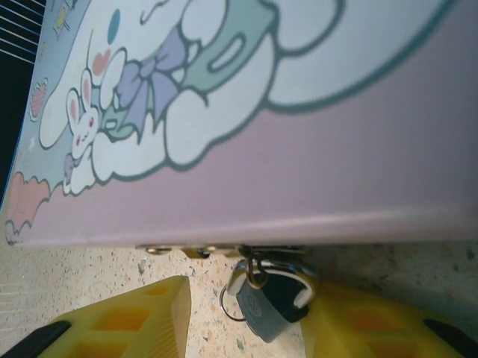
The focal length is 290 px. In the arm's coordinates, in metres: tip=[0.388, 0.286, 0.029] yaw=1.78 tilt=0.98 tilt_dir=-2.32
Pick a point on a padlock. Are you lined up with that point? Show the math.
Padlock: at (269, 307)
Where the gripper would land, going straight down: (244, 290)
Gap right in the picture ≈ 0.012 m
Gap up in the picture ≈ -0.003 m
Picture right, in the arm's axes = (cos(yaw), sin(yaw)) = (cos(1.78), sin(1.78)) = (-0.208, 0.978)
Picture up, in the arm's axes = (-sin(yaw), cos(yaw)) = (-0.978, -0.208)
Move = gap right * picture right + gap up * picture up = 0.012 * (-0.208, 0.978) + (-0.003) * (-0.978, -0.208) = (0.000, 0.012) m
Goal = tip + move = (0.388, 0.286) + (0.000, 0.012) = (0.388, 0.298) m
Length of the move = sqrt(0.000^2 + 0.012^2) = 0.012 m
Lined up (within 0.02 m)? 0.012 < 0.02, so yes
